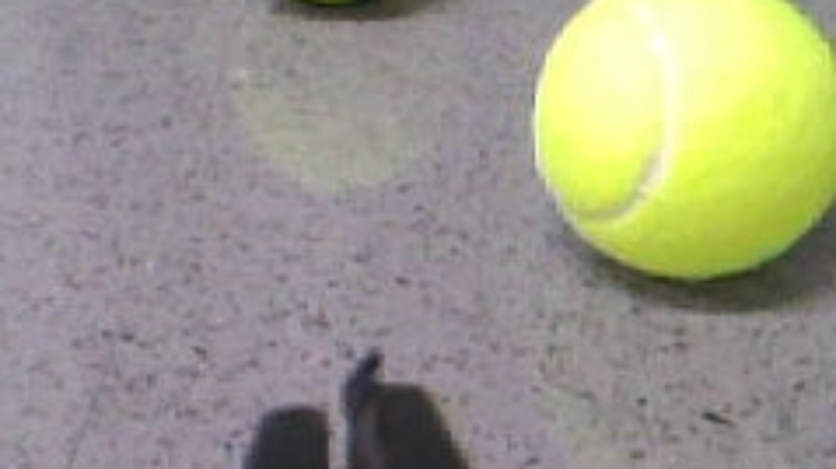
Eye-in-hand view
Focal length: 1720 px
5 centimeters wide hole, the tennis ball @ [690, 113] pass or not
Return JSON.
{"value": false}
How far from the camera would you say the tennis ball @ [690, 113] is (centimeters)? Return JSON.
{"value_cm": 34.5}
